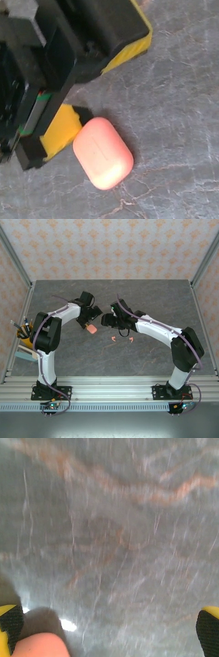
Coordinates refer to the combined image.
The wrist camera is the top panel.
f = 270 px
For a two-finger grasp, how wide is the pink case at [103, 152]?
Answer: About 1.7 inches
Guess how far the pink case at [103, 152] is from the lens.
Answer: About 8.8 inches
